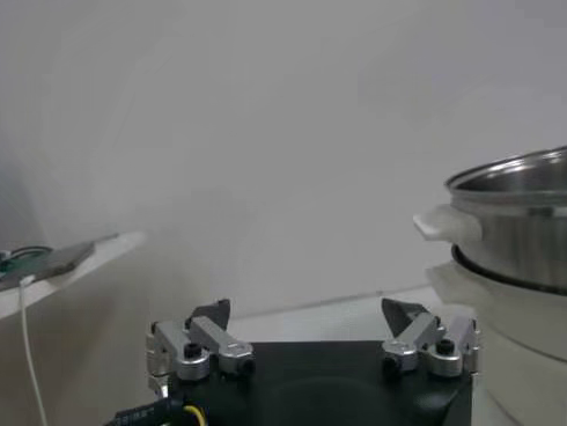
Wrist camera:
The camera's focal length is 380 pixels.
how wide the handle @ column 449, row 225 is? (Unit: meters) 0.055
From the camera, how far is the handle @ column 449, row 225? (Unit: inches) 13.1
